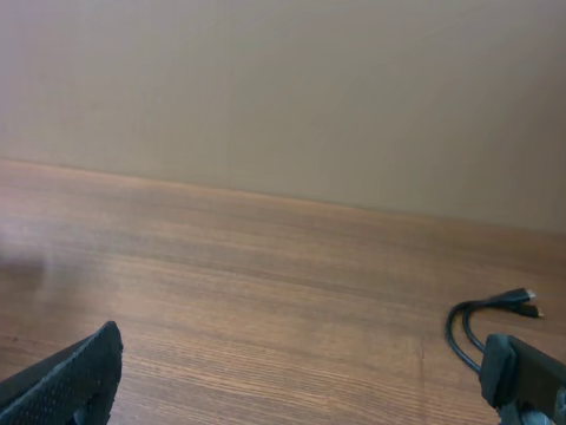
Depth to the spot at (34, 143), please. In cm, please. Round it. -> 71
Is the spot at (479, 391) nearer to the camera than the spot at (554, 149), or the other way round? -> spot at (479, 391)
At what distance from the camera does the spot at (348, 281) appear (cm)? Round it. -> 44
